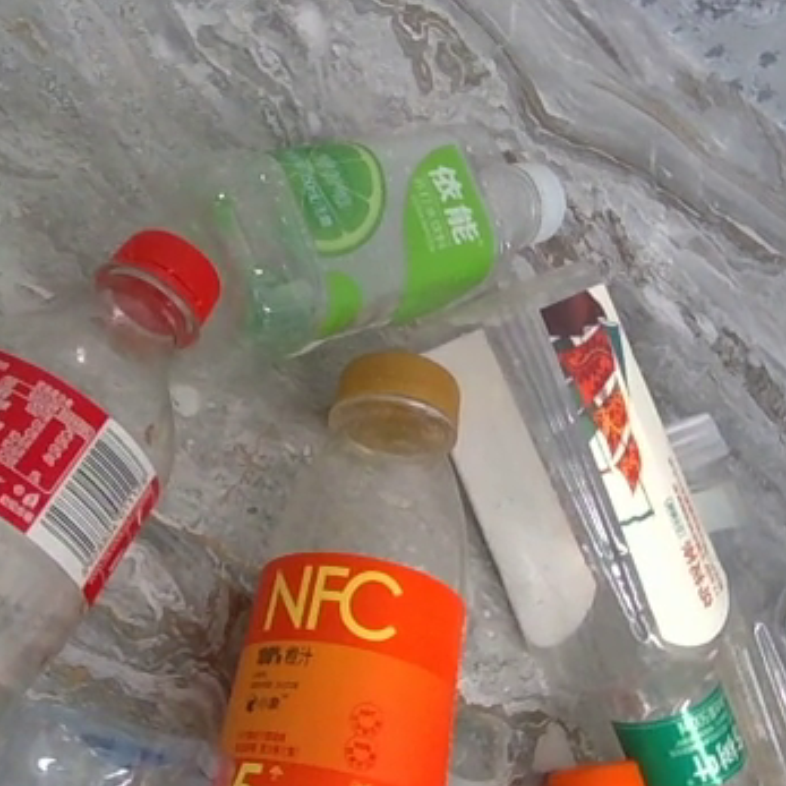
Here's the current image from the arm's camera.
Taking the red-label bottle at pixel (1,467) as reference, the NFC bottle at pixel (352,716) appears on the right side in the photo.
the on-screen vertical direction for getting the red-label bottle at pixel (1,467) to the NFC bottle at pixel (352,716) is down
